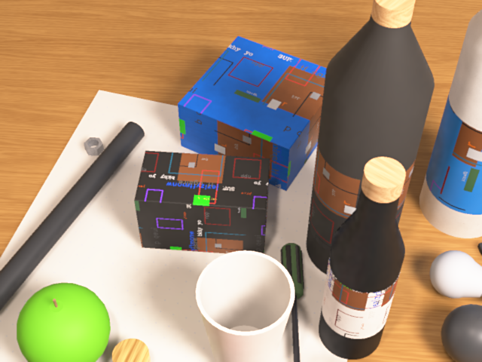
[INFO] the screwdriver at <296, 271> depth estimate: 76.0 cm.
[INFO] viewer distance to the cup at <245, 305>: 71.9 cm.
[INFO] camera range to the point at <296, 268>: 76.2 cm.
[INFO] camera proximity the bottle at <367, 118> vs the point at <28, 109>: The bottle at <367, 118>.
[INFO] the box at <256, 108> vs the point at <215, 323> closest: The point at <215, 323>.
